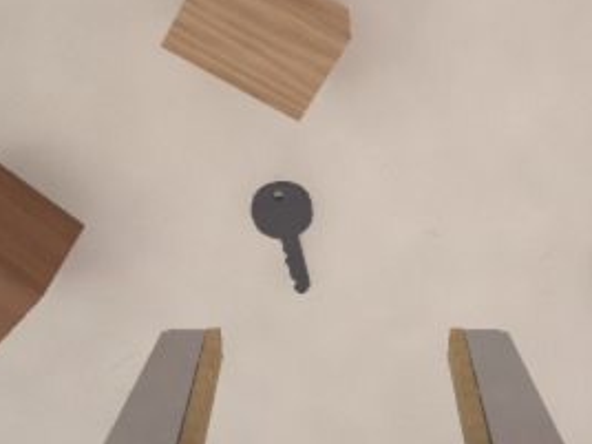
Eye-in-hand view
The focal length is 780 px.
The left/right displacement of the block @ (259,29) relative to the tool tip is 2.3 centimetres to the left.
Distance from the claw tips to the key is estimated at 18.7 centimetres.
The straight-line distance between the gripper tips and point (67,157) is 20.7 centimetres.
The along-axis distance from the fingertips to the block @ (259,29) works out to 13.5 centimetres.
